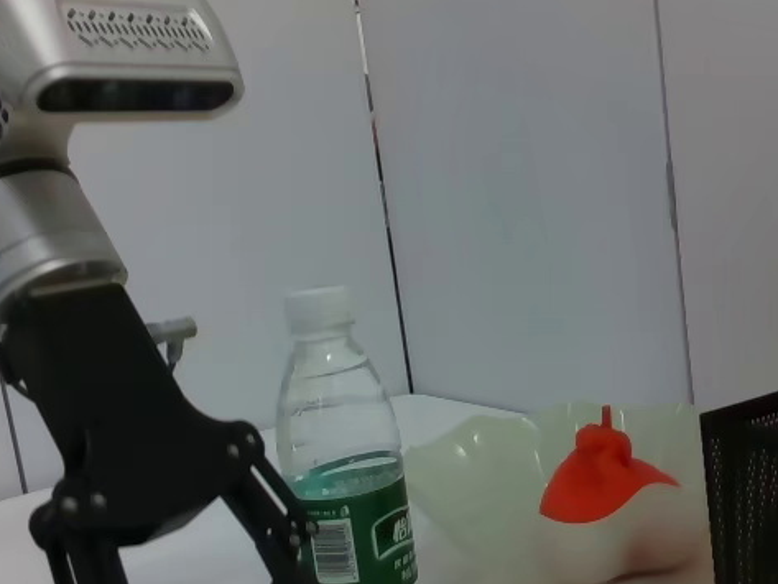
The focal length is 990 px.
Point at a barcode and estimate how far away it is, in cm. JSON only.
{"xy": [333, 542], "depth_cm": 46.4}
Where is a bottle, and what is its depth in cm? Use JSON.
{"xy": [336, 423], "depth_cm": 46.3}
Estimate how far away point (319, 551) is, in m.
0.47
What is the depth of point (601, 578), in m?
0.51
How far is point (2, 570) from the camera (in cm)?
68.0
